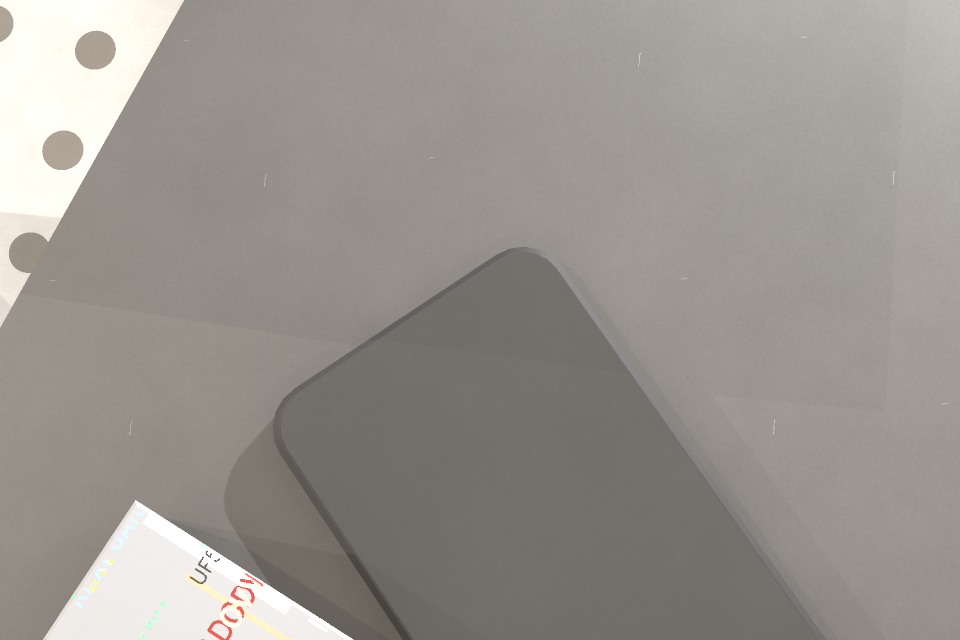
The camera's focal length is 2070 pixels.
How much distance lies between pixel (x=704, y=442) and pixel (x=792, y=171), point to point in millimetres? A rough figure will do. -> 67 mm
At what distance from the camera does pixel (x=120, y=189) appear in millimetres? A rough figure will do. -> 484 mm
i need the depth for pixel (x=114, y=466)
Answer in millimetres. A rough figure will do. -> 470 mm
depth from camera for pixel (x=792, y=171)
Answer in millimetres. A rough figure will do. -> 481 mm
